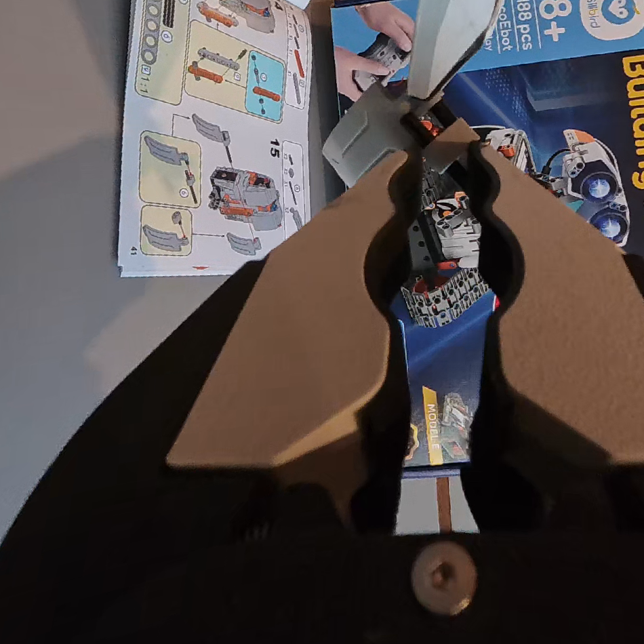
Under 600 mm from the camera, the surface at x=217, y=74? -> yes
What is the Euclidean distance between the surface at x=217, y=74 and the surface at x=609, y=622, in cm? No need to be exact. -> 32
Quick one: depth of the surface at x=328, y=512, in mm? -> 66
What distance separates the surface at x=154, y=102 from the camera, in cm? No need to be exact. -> 28
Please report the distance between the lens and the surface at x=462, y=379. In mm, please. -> 350
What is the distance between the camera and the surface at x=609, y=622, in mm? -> 50
